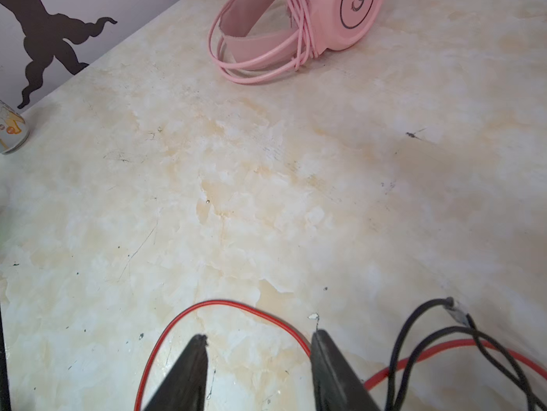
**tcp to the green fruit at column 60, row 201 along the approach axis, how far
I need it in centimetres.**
no green fruit visible

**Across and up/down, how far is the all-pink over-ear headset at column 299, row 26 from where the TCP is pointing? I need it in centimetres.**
4.9 cm right; 11.2 cm up

